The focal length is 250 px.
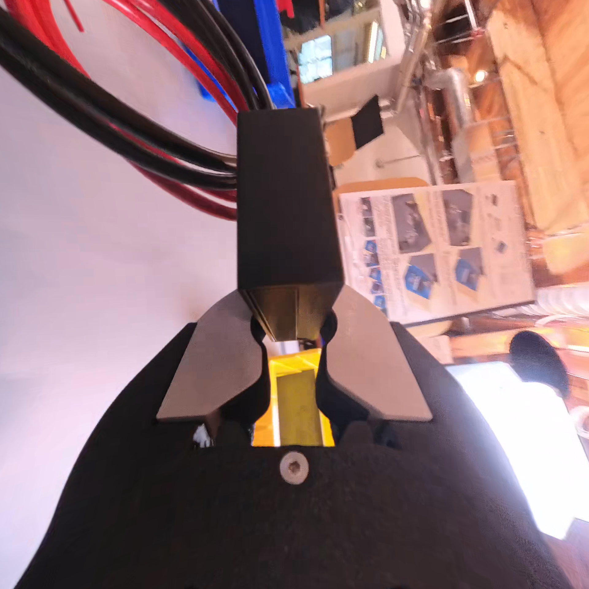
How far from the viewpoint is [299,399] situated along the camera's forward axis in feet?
1.22

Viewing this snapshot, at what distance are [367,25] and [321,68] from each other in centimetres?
96.5

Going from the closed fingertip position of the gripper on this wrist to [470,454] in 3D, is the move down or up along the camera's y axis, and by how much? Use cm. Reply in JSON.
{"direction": "down", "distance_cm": 4.4}

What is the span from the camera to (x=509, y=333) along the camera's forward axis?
252.9 cm

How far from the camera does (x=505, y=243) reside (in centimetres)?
56.0

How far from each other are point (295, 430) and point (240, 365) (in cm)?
33.5

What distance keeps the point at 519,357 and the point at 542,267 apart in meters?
1.89

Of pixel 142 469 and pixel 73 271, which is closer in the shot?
pixel 142 469

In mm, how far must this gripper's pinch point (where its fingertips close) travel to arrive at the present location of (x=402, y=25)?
6088

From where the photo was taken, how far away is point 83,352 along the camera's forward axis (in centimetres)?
12.4

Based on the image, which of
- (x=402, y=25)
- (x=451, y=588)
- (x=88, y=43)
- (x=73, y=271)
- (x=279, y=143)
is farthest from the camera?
(x=402, y=25)

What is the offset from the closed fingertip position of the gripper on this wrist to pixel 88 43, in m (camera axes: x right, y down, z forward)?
(-0.130, -0.151, 0.013)

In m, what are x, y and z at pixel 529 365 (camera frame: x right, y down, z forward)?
(1.313, 0.399, 1.384)

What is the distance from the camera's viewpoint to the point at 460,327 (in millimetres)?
4059

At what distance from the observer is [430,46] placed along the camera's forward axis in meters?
3.59

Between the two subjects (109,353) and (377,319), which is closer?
(377,319)

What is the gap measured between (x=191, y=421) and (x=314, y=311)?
4.4cm

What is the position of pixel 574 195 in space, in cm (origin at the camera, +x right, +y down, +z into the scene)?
(287.2, -101.7, 253.3)

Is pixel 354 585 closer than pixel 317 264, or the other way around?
pixel 354 585

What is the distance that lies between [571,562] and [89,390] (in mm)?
4377

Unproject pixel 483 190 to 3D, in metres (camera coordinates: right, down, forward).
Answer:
(0.425, -0.234, 0.554)

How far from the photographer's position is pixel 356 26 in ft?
14.62

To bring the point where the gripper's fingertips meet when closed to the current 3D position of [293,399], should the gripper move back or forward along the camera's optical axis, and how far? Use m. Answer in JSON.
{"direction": "forward", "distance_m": 0.232}

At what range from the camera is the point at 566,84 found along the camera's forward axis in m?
2.49

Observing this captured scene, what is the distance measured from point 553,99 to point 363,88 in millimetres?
3026

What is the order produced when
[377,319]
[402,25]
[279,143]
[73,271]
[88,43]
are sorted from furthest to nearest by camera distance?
[402,25] > [88,43] > [73,271] > [377,319] > [279,143]

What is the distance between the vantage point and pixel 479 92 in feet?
11.51
